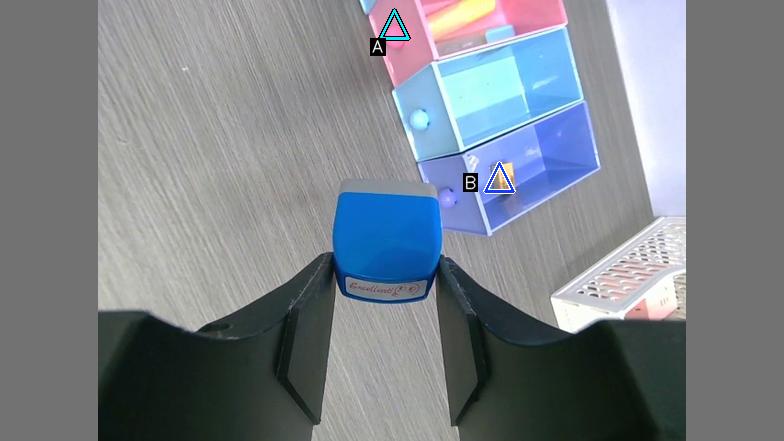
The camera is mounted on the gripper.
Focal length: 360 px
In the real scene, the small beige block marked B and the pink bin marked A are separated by 185 mm, point to point.
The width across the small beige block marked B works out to 26 mm.
